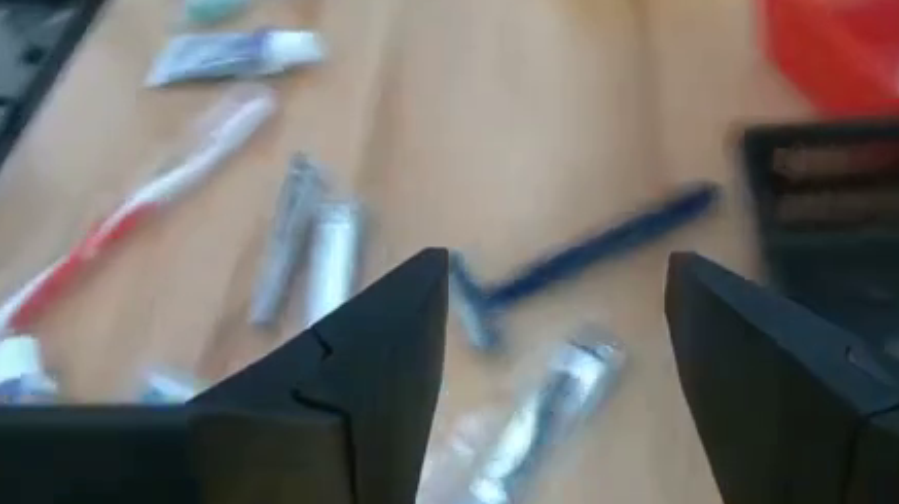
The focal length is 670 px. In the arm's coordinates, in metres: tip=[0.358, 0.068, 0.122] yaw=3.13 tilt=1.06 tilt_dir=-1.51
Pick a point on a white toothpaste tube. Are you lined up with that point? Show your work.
White toothpaste tube: pixel (264, 52)
Going straight down, the gripper lands at: (599, 490)
Error right in the image ≈ -0.153 m
Error up in the image ≈ 0.209 m
Image right, in the arm's axes = (cos(yaw), sin(yaw)) = (cos(3.13), sin(3.13)) = (-1.000, 0.012)
Image up, in the arm's axes = (-sin(yaw), cos(yaw)) = (-0.012, -1.000)
Move = error right × image right + error up × image up = -0.153 × (-1.000, 0.012) + 0.209 × (-0.012, -1.000) = (0.150, -0.211) m
Goal = tip + move = (0.358, 0.068) + (0.150, -0.211) = (0.508, -0.143) m
Length of the move = √(0.150² + (-0.211)²) = 0.259 m
Lined up (within 0.02 m)? 0.259 ≥ 0.02, so no
